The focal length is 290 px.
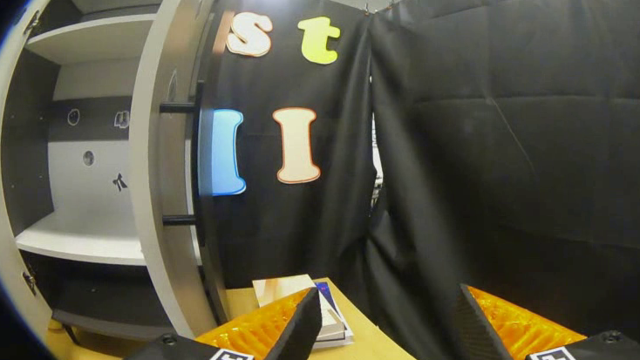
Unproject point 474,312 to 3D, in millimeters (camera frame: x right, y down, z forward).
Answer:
(64, 69, 96)

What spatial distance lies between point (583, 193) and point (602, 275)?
0.743 feet

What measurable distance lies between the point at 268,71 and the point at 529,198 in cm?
95.0

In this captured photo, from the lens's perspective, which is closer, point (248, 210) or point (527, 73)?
point (527, 73)

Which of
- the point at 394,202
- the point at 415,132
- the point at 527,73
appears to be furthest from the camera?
the point at 394,202

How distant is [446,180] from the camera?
0.764m

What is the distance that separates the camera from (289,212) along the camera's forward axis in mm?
1053

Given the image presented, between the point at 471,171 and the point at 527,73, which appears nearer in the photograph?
the point at 527,73

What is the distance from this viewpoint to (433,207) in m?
0.832

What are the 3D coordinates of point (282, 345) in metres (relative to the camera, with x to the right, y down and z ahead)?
(-0.019, 0.070, 0.088)

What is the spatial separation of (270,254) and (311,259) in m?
0.199

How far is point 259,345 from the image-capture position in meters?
0.088

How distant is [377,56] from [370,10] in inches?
15.64

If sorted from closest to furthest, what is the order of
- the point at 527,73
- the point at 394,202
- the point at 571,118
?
the point at 571,118 → the point at 527,73 → the point at 394,202

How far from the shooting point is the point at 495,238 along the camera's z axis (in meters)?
0.608

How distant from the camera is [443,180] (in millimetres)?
780

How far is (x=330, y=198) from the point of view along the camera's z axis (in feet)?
3.745

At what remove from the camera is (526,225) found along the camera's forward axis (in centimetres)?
51.8

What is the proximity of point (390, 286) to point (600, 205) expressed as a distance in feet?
2.963

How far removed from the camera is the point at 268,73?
936 millimetres

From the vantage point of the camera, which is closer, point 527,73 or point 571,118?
point 571,118

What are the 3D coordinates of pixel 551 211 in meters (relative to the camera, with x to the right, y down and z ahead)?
(0.506, 0.087, 0.454)

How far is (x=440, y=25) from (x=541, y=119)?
51.0 cm
